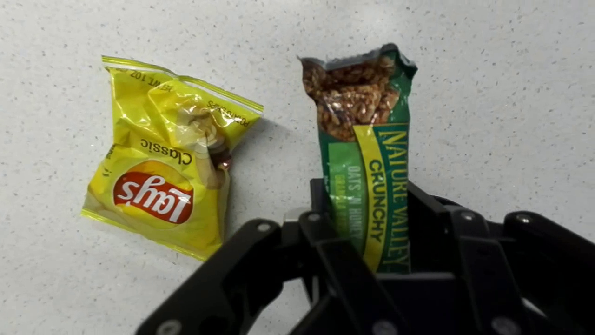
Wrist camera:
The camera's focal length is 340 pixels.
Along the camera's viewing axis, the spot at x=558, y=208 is thirty-one centimetres out.
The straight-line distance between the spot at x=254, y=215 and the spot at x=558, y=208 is twenty-eight centimetres.
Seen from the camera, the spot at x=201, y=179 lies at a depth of twenty-six centimetres.
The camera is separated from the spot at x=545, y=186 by thirty-one centimetres.
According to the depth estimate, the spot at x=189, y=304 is nine centimetres from the camera.
